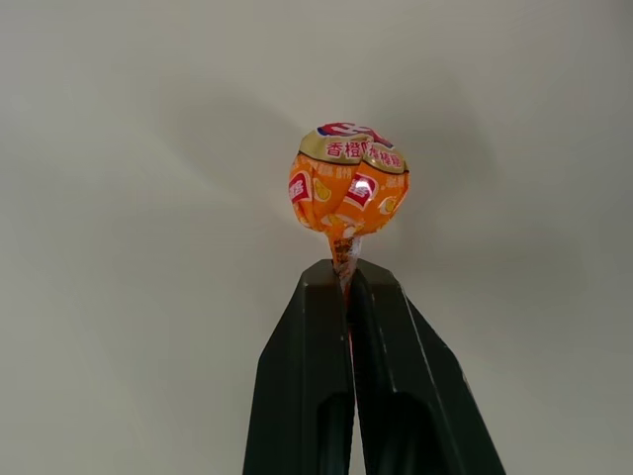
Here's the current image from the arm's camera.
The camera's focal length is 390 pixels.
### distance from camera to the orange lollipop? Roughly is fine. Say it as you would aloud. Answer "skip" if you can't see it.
Eight centimetres.

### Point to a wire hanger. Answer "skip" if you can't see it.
skip

